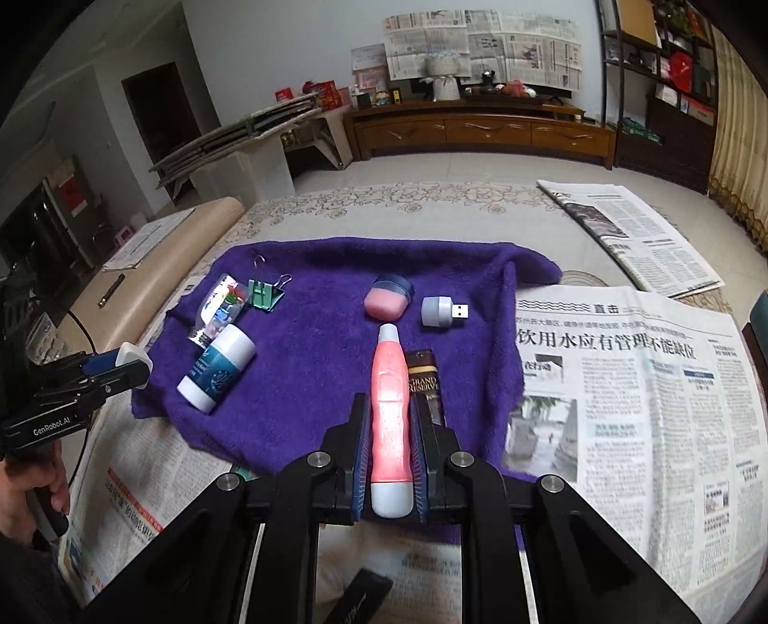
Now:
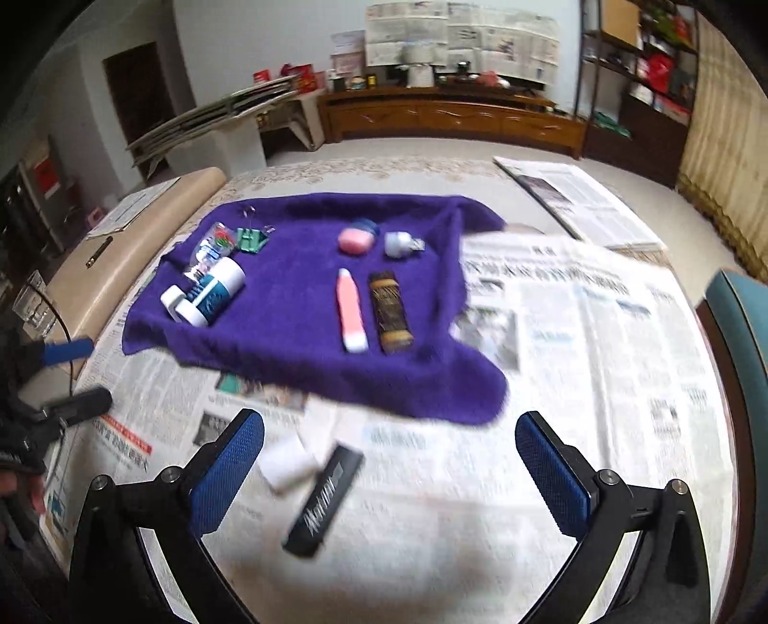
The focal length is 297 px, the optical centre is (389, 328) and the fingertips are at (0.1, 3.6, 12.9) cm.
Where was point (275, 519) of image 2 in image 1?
out of view
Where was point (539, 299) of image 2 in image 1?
[601, 378]
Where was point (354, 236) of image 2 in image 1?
[383, 297]
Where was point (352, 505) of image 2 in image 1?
out of view
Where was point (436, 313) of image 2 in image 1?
[487, 416]
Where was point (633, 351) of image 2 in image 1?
[696, 432]
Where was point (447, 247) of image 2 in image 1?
[498, 318]
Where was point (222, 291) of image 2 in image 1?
[228, 366]
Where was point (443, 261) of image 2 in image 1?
[494, 340]
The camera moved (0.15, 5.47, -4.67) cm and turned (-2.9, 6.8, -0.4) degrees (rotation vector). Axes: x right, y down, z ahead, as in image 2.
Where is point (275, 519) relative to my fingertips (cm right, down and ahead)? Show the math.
Match in image 1: out of view, so can't triangulate
Depth by eye ≈ 15.1 cm
Right of the camera ≈ -7.3 cm
Down from the camera ≈ 12.3 cm
Offset = (right, down, depth) − fingertips = (-7.3, 12.3, 15.1) − (0.1, 3.6, 12.9) = (-7.4, 8.7, 2.2) cm
Would the fingertips close on that exact spot? no
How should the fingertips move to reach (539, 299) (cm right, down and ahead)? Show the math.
Match in image 1: (601, 378)
Lens distortion: too large to triangulate
Depth by eye ≈ 24.0 cm
Right of the camera ≈ 13.4 cm
Down from the camera ≈ -2.5 cm
Offset = (right, down, depth) − fingertips = (13.4, -2.5, 24.0) − (0.1, 3.6, 12.9) = (13.3, -6.1, 11.1) cm
Would the fingertips close on that exact spot? no
